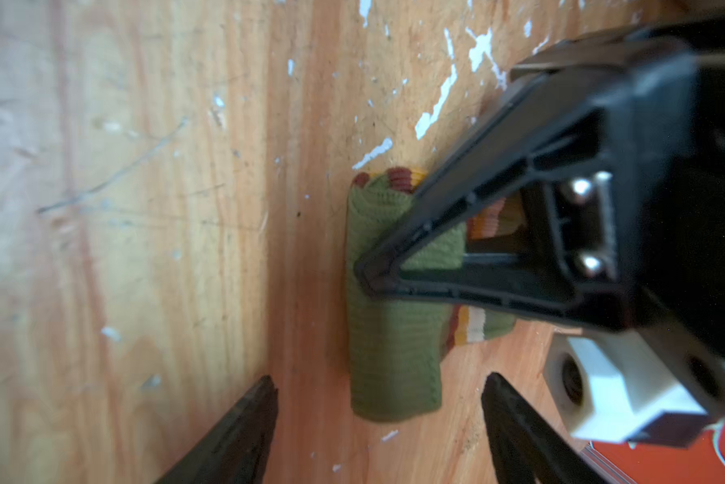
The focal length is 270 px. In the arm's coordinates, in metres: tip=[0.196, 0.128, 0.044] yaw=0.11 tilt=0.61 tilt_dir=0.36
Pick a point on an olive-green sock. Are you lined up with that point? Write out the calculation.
Olive-green sock: pixel (392, 354)
Spot straight below the gripper: (339, 337)
Error right in the image: about 0.008 m
Error up in the image: about 0.007 m (measured parallel to the ground, though from here the point appears below the landing spot)
Image right, in the arm's axes = (cos(yaw), sin(yaw)) = (cos(0.11), sin(0.11)) = (0.994, 0.110)
Image up, in the arm's axes = (-sin(yaw), cos(yaw)) = (-0.110, 0.994)
Move = error right * image right + error up * image up = 0.008 * (0.994, 0.110) + 0.007 * (-0.110, 0.994) = (0.007, 0.008) m
New position = tip + move = (0.196, 0.128) + (0.007, 0.008) = (0.203, 0.136) m
Distance to move = sqrt(0.007^2 + 0.008^2) = 0.011 m
Lined up (within 0.02 m)? 0.011 < 0.02, so yes
